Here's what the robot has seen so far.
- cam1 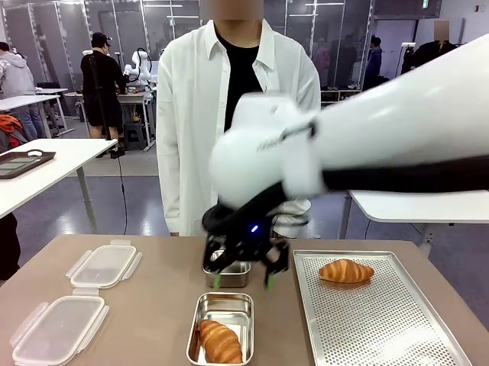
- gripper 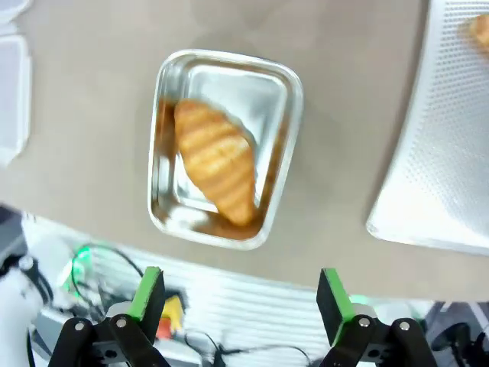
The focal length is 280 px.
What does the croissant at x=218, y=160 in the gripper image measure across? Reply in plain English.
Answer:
7 centimetres or so.
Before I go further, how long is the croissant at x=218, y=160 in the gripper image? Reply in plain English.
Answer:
13 centimetres, roughly.
